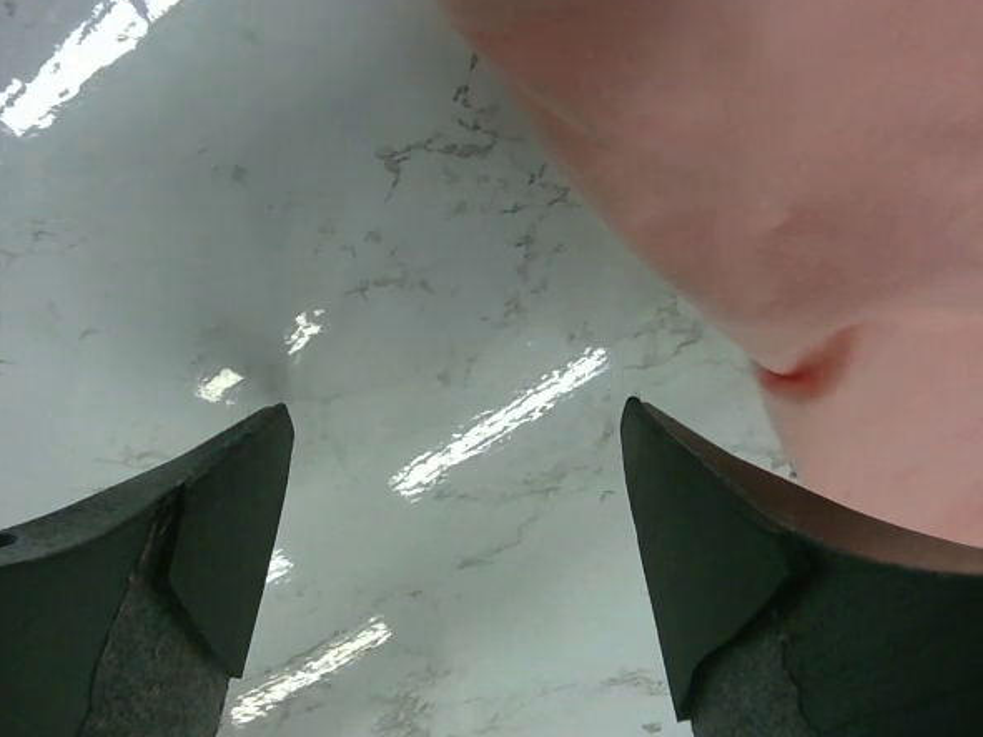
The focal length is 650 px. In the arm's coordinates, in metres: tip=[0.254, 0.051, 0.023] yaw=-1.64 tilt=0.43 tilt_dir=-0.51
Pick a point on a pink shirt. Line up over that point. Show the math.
Pink shirt: pixel (762, 103)
Where the gripper would land: (442, 387)
Gap right in the image ≈ 0.062 m
Gap up in the image ≈ 0.068 m
Image right, in the arm's axes = (cos(yaw), sin(yaw)) = (cos(-1.64), sin(-1.64)) = (-0.069, -0.998)
Image up, in the arm's axes = (-sin(yaw), cos(yaw)) = (0.998, -0.069)
Move = gap right · image right + gap up · image up = 0.062 · (-0.069, -0.998) + 0.068 · (0.998, -0.069) = (0.064, -0.067) m
Goal = tip + move = (0.254, 0.051) + (0.064, -0.067) = (0.318, -0.016) m
Length of the move = √(0.064² + (-0.067)²) = 0.093 m
Lined up to begin with (within 0.02 m)? 0.093 ≥ 0.02, so no
